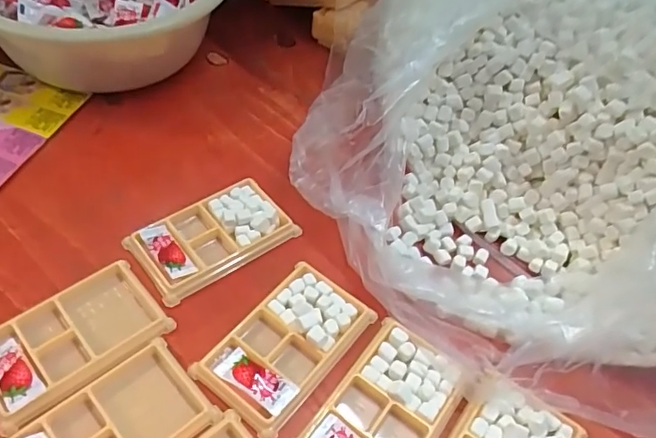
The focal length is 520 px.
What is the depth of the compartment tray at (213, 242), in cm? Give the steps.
Edge pixels: (146, 273), (273, 201)
True size ≈ 12.8 cm
Apparent size = sqrt((273 - 146)^2 + (273 - 201)^2) = 146 px
Distance = focal length * true size / apparent size = 520 * 12.8 / 146 = 45.6 cm
